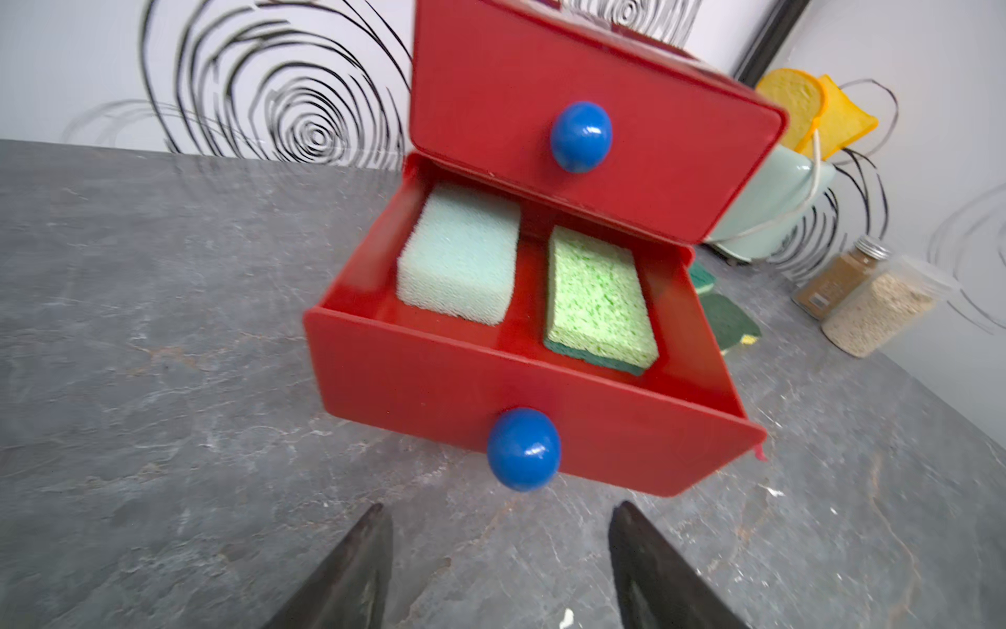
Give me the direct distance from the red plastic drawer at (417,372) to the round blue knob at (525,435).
My estimate is 4.8 cm.
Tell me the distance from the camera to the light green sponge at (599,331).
The camera is 22.2 cm from the light green sponge at (599,331).
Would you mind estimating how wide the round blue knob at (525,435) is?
Just about 2.8 cm.
